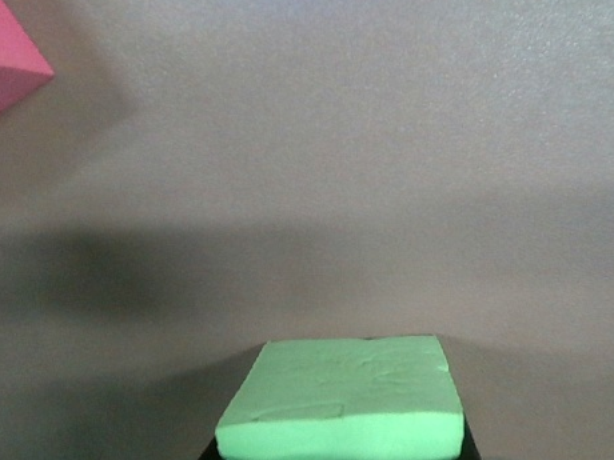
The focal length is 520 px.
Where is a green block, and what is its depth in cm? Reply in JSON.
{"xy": [339, 434], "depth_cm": 12.2}
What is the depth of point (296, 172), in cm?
16.9
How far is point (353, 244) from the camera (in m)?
0.174
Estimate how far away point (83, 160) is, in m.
0.167
